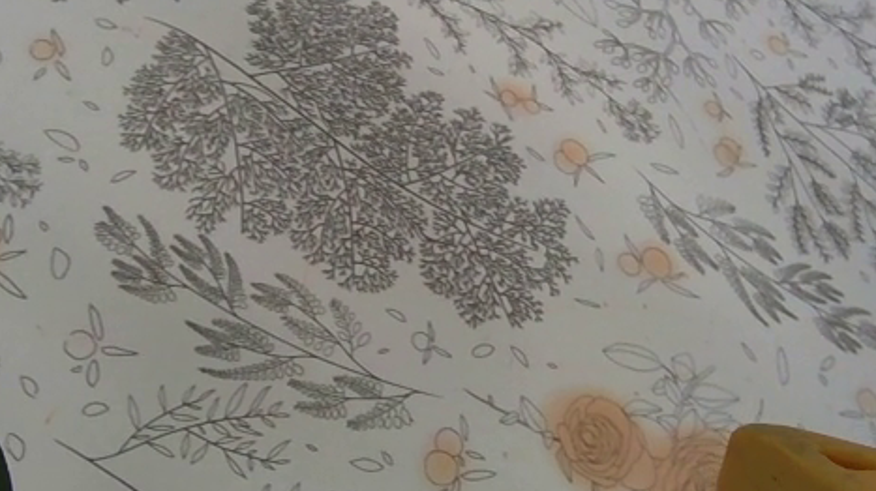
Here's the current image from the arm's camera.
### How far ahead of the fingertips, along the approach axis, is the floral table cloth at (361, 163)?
~15.5 centimetres

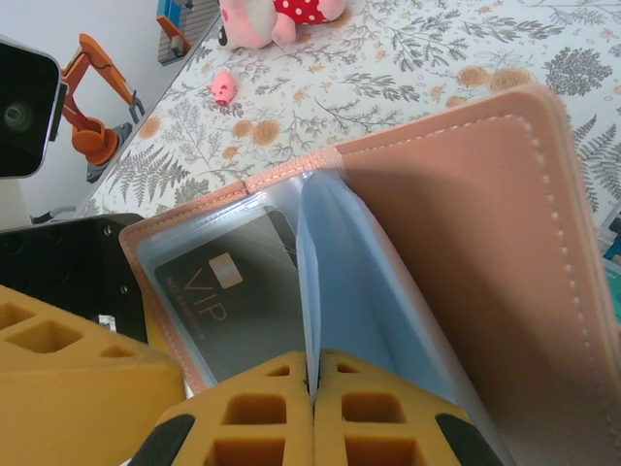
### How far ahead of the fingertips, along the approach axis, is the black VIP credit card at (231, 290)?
~3.8 centimetres

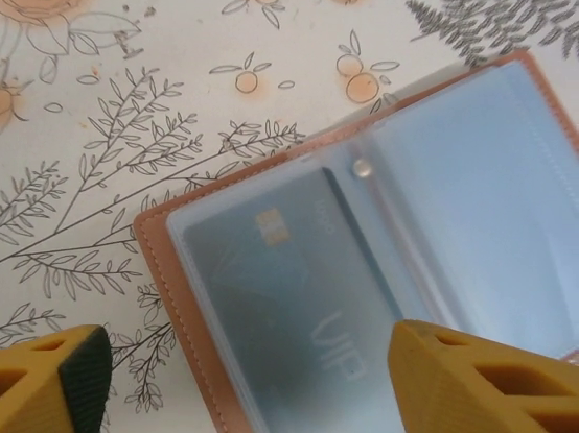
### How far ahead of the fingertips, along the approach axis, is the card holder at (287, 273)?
~3.9 centimetres

